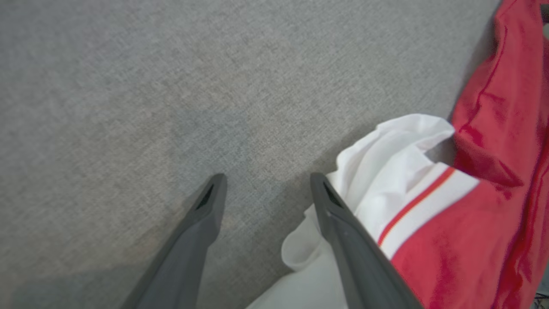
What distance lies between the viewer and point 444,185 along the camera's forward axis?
10.8cm

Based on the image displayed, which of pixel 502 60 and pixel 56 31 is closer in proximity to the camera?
pixel 56 31

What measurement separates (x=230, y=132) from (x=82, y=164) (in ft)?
0.200

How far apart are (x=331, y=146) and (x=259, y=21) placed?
0.077 meters

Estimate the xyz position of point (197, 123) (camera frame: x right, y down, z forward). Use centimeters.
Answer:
(-3.5, -1.9, 9.6)

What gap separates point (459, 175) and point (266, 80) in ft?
0.373

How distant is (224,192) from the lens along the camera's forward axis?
3.75 inches

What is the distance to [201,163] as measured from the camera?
9.6 centimetres

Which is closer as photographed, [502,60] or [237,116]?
[237,116]

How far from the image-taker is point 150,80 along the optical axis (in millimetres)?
91

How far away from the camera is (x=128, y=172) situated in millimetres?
87

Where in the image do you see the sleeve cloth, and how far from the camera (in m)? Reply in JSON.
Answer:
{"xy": [386, 171], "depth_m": 0.098}

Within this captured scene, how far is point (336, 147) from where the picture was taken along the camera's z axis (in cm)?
11.9

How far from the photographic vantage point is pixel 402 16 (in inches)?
5.52

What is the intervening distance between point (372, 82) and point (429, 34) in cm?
6.9

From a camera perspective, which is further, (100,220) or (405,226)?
(405,226)

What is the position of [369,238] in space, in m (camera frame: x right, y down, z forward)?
(0.031, 0.025, 0.068)

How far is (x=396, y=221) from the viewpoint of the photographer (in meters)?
0.106
